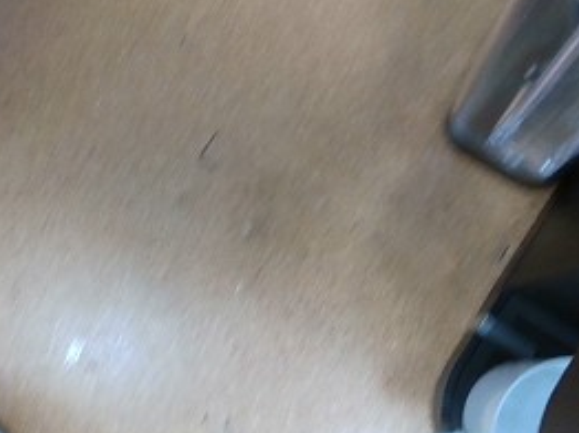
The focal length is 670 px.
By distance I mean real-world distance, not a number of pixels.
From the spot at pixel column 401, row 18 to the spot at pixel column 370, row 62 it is 3.7 cm.
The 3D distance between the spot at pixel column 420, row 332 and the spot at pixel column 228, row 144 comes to 16.8 cm.
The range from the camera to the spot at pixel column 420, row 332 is 40.7 cm.
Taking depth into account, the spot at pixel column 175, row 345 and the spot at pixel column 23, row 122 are 17.8 cm apart.
